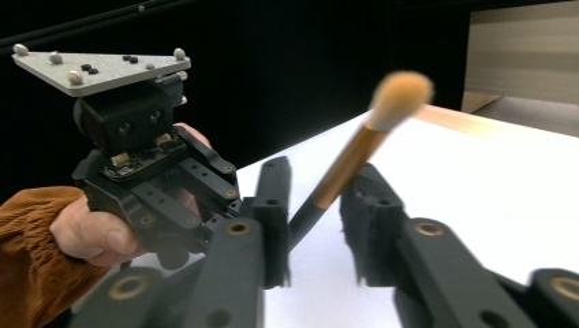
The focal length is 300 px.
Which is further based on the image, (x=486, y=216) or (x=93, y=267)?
(x=486, y=216)

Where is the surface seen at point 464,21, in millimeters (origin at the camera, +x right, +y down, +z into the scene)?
(667, -538, 1115)

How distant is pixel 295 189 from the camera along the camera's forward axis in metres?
0.434

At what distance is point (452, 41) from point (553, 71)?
45.9 centimetres

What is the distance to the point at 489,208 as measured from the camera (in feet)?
1.007

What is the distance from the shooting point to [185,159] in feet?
0.631

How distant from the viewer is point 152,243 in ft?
0.488

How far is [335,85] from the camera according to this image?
3.687 feet

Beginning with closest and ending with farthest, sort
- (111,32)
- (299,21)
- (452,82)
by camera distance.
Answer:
(111,32) → (299,21) → (452,82)

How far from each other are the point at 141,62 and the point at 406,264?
165 mm

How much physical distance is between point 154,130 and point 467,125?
50.1 cm

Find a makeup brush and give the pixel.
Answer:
[355, 153]

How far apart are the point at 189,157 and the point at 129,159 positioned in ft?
0.115

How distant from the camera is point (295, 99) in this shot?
3.530ft

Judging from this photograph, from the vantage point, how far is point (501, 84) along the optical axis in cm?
140.0

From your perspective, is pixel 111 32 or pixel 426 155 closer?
pixel 426 155

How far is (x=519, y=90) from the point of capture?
1.341 m

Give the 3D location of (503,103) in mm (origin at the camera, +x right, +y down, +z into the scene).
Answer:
(1333, -373, 1830)
